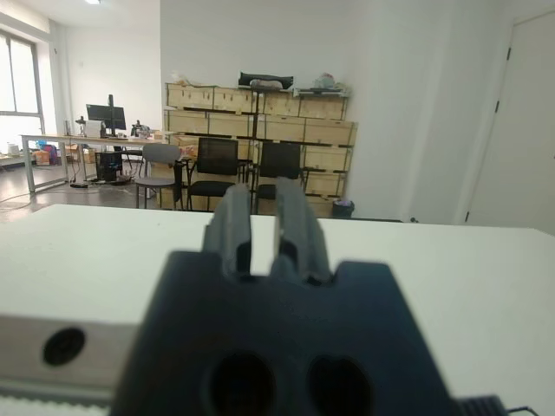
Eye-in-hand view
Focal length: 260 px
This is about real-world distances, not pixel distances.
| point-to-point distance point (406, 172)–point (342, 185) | 0.56m |
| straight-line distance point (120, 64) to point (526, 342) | 4.44m |
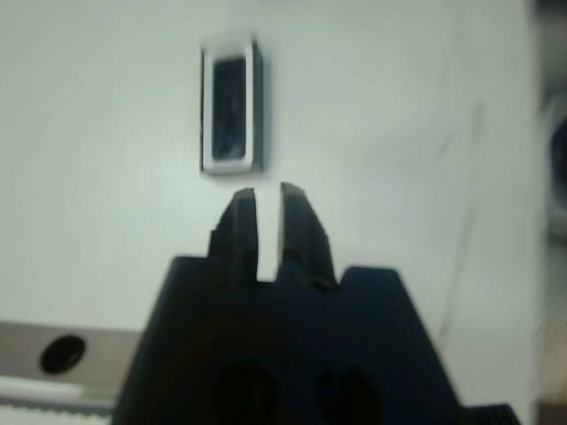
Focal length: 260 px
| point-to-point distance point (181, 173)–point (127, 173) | 0.06m |
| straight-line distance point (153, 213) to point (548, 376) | 0.32m |
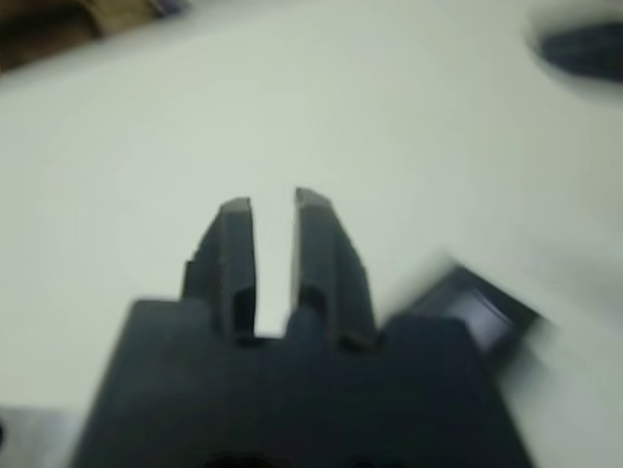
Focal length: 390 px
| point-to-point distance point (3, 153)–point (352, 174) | 0.33m |
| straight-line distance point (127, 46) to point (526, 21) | 0.54m |
